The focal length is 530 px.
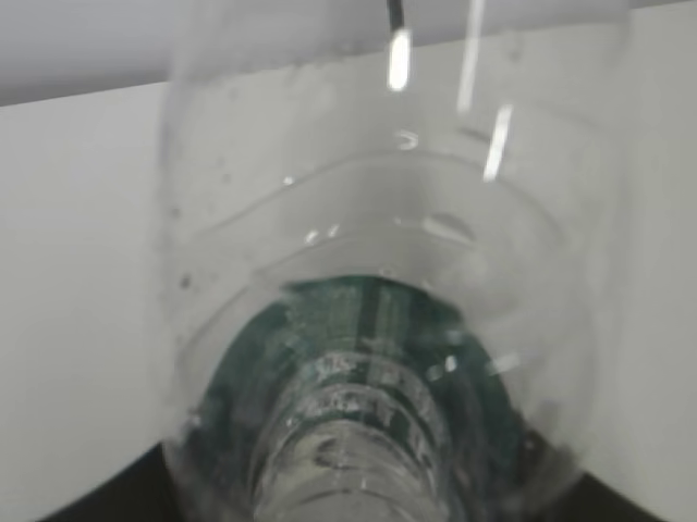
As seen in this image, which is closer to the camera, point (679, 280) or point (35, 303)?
point (679, 280)

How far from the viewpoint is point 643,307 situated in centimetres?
21.7

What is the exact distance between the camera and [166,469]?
75 mm

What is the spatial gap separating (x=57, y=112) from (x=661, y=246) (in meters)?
0.357

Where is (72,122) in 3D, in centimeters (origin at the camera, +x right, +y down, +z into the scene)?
(-17.7, -7.7, 34.6)

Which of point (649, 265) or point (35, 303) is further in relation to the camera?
point (35, 303)

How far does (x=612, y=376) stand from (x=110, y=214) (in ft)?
0.844

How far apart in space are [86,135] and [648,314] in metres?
0.322

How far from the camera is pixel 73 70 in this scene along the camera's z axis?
0.340 metres

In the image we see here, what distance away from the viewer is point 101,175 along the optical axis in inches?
12.39

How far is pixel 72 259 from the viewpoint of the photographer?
0.931 feet

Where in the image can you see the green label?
[358, 310]

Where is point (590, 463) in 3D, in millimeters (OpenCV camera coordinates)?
(85, 78, 191)

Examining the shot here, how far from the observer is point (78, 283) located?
27.5cm

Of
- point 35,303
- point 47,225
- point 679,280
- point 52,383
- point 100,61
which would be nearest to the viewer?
point 679,280

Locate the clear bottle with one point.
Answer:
(381, 218)

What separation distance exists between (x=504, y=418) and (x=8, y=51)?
1.181ft

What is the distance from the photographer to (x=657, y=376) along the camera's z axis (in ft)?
0.664

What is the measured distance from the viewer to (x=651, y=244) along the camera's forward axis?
0.231 meters
